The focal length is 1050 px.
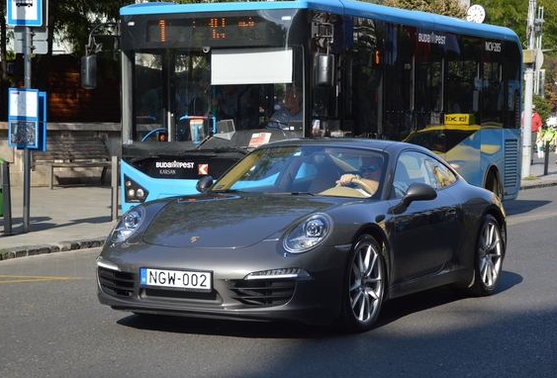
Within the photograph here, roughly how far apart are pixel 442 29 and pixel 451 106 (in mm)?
1201

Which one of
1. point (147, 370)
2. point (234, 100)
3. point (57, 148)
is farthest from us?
point (57, 148)

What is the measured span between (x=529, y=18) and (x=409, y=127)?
15.8 meters

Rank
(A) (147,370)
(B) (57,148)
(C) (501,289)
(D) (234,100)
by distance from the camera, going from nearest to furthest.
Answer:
(A) (147,370) < (C) (501,289) < (D) (234,100) < (B) (57,148)

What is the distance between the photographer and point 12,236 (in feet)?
44.7

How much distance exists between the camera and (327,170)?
7971 mm

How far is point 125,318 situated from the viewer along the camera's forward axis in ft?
25.4

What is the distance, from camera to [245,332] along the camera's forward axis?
23.6 ft

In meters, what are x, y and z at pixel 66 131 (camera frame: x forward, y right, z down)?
(23.20, -4.65, -1.27)

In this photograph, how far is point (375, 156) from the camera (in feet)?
26.4

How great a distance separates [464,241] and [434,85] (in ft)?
25.3

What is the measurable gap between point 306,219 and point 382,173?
1.13 meters

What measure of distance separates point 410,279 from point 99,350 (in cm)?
248

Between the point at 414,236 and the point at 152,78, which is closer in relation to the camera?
the point at 414,236

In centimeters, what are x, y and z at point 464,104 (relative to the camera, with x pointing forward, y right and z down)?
(1679, 297, -135)

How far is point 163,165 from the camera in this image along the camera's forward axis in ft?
42.9

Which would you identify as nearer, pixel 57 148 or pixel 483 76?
pixel 483 76

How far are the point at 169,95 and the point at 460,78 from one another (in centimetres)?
555

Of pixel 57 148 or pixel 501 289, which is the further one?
pixel 57 148

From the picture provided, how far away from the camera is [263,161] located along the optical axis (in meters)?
8.34

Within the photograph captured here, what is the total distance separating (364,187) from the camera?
7783mm

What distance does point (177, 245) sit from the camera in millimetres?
6840

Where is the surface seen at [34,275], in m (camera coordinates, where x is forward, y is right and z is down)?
(10.46, -2.42, 0.86)
